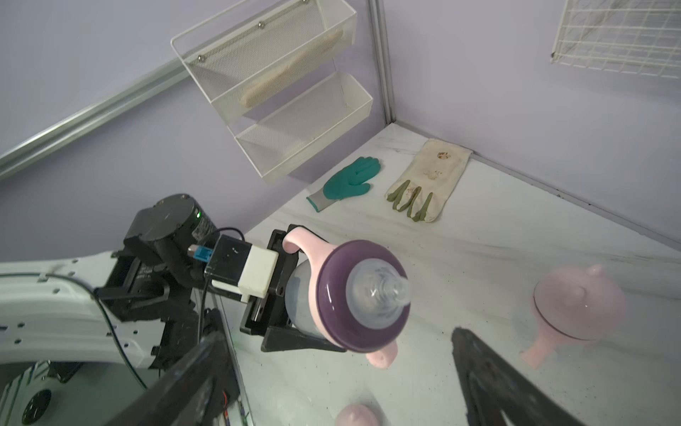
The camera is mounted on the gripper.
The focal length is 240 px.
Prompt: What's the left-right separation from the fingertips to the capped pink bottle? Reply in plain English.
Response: 9.5 inches right to line up with the capped pink bottle.

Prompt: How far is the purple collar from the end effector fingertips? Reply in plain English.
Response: About 1.9 inches.

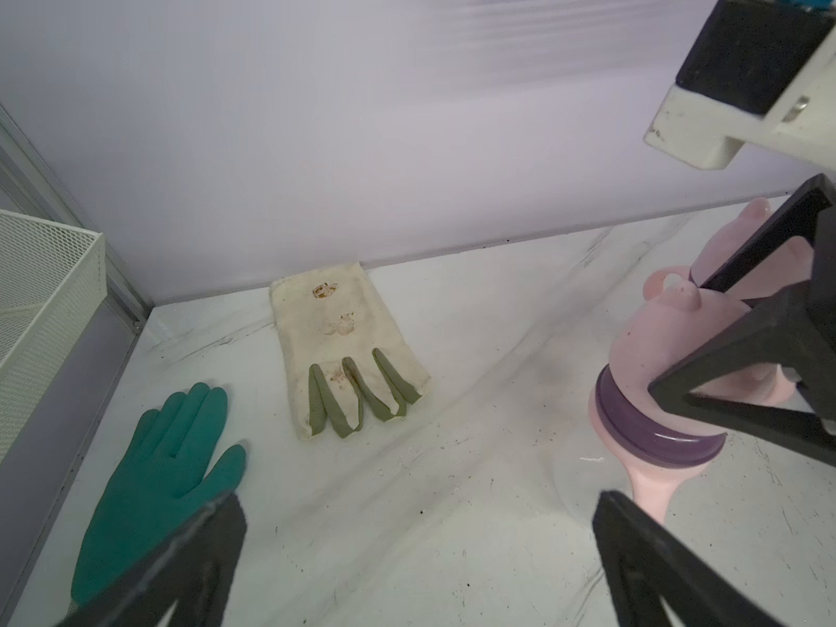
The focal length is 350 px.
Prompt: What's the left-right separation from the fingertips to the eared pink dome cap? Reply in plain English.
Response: 4.7 inches right to line up with the eared pink dome cap.

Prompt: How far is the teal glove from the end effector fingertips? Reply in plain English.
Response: About 13.4 inches.

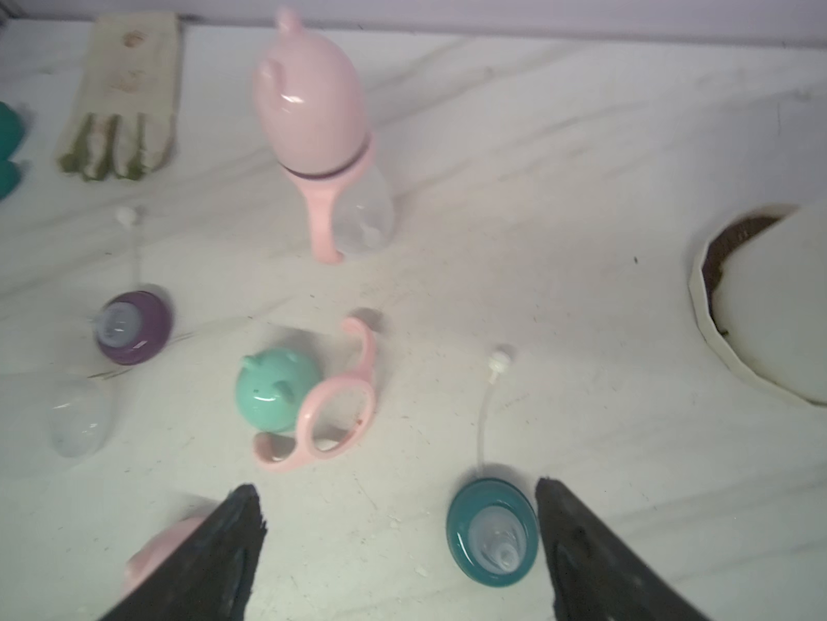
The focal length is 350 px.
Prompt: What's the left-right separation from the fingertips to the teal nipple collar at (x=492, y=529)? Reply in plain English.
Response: 2.7 inches right to line up with the teal nipple collar at (x=492, y=529).

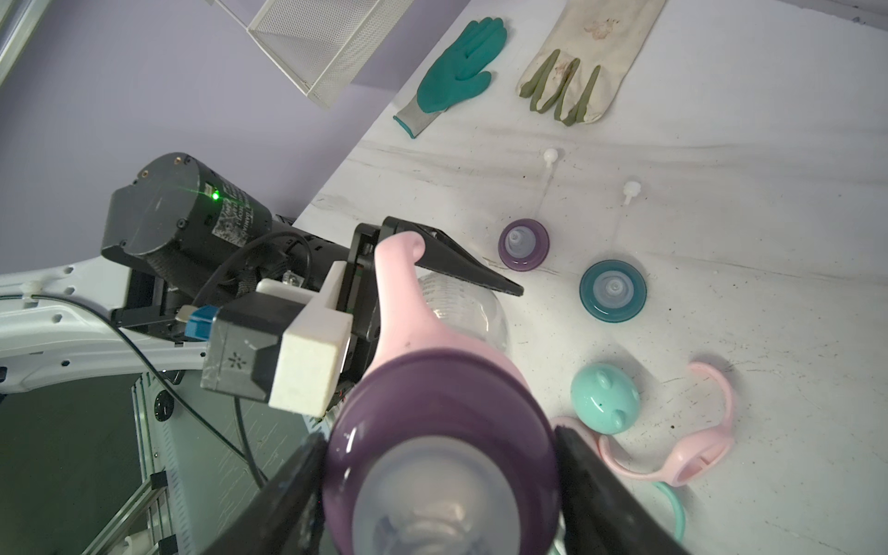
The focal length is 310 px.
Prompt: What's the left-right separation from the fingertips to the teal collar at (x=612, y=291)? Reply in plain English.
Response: 7.5 inches right to line up with the teal collar at (x=612, y=291).

